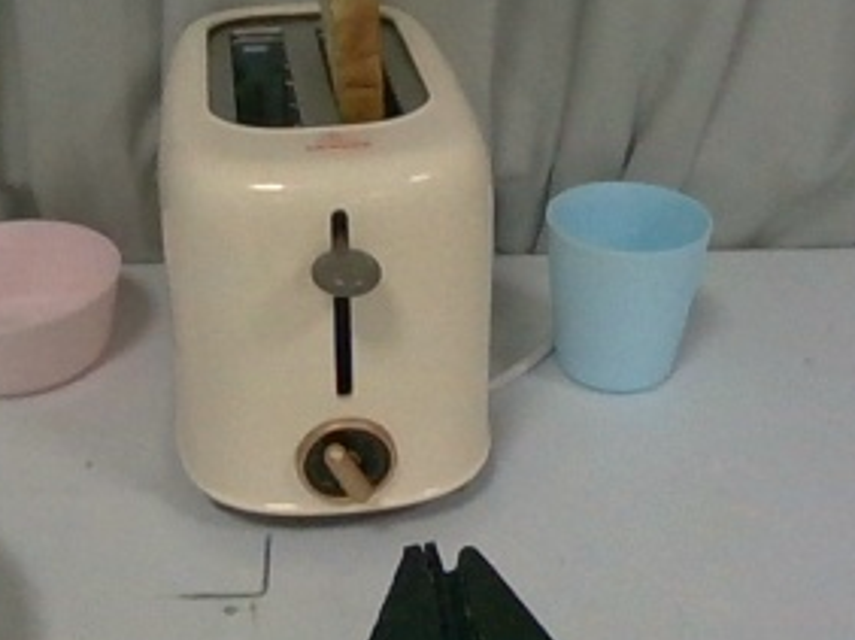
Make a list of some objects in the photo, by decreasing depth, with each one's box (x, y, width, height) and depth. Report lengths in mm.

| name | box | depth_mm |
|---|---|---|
| light blue cup | [546, 182, 166, 209] | 535 |
| cream toaster | [161, 6, 333, 510] | 413 |

